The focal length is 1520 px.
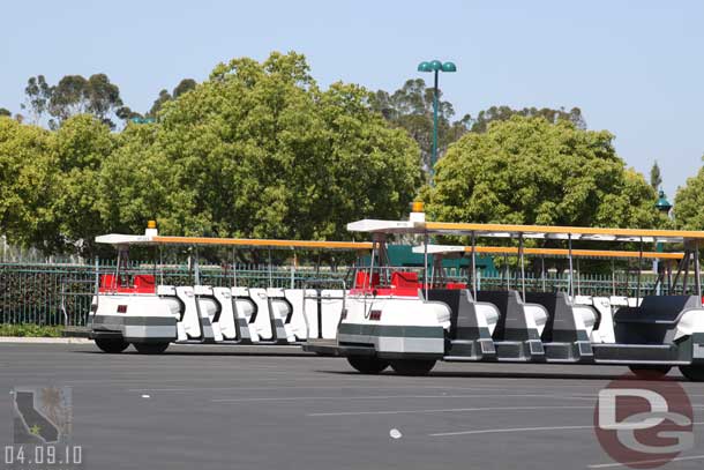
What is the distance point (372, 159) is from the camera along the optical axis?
53.2 metres

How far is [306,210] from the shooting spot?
51.0m

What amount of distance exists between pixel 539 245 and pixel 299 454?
42.3m

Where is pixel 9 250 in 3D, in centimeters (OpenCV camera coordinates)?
(-1414, 62, 6288)

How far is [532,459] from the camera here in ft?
39.0

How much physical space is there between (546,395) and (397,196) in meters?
35.9

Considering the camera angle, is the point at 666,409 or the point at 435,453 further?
the point at 666,409

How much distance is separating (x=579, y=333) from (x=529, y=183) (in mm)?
32364

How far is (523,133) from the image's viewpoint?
58.8 metres

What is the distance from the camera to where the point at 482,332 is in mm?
23062

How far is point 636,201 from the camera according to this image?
182 feet

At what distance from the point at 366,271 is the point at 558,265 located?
14234mm

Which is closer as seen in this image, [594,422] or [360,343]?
[594,422]

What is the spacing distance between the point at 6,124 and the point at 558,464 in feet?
183

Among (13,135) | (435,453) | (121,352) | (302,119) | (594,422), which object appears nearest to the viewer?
(435,453)

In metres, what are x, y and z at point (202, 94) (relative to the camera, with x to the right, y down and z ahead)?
(-5.43, -5.11, 55.25)

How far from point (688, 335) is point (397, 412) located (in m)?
9.08

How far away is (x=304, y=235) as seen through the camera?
170ft

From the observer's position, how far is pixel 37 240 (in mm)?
63281

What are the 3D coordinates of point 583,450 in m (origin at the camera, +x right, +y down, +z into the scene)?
(1.91, 1.78, 12.55)

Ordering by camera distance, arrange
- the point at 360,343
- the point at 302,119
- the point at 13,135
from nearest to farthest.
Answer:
the point at 360,343 → the point at 302,119 → the point at 13,135

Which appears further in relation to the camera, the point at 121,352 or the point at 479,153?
the point at 479,153

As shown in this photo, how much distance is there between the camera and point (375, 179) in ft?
175
